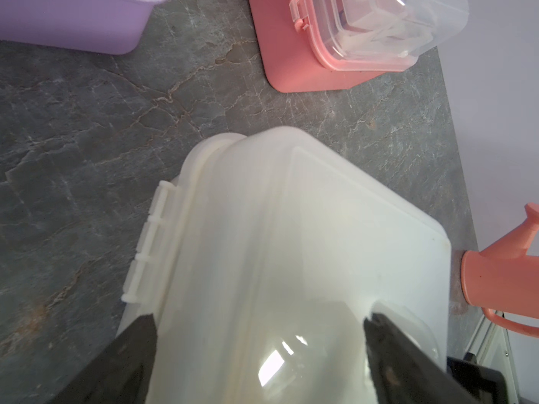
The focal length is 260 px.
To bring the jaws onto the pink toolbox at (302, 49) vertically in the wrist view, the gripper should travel 3.3 inches up.
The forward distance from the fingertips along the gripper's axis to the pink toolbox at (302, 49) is 6.4 inches.
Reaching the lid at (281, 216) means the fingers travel 0.3 inches to the right, 1.6 inches up and 0.4 inches forward.
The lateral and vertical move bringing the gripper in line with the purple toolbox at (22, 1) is 4.1 inches to the left and 4.1 inches up.
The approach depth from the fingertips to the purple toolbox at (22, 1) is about 3.0 inches.
